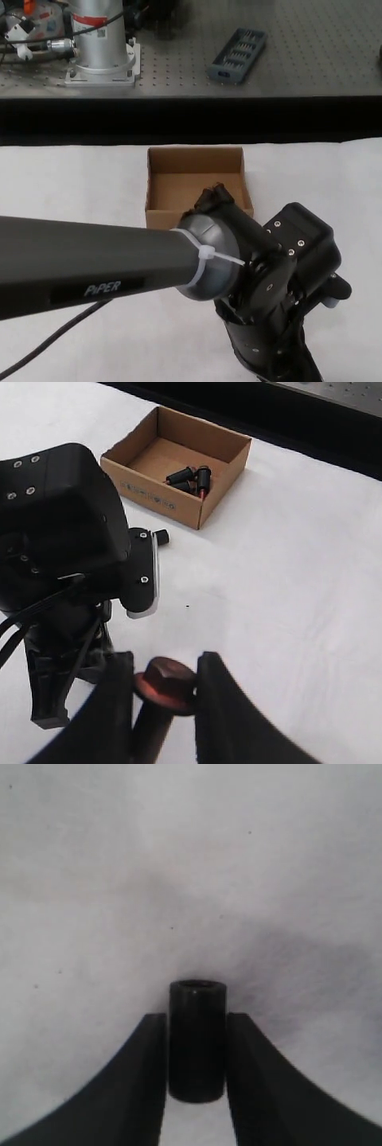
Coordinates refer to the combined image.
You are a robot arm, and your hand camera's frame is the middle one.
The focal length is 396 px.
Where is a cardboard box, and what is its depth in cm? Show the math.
Location: (149, 491)
Edges: (122, 439), (231, 487)
Span in pixels = √((231 − 122)² + (487 − 439)²) = 119 px
Actual span ≈ 16.4 cm
Distance = focal length × actual span / span in pixels = 396 × 16.4 / 119 = 54.6 cm
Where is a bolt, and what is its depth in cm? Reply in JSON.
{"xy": [164, 686], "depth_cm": 10.1}
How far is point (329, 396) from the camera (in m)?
0.598
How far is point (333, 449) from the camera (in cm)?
63.8
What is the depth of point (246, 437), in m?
0.550
